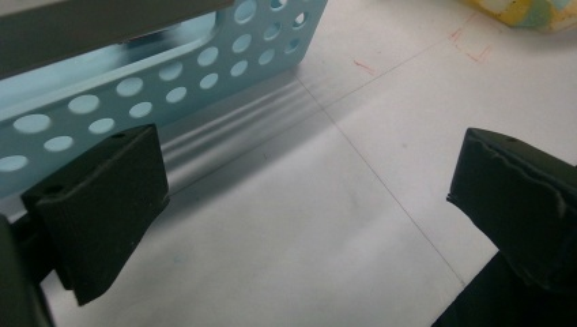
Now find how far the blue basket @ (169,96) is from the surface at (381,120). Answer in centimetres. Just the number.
10.8

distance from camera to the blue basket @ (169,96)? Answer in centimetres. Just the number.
11.9

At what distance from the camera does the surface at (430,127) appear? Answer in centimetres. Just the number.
16.6

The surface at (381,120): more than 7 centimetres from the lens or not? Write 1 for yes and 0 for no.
1

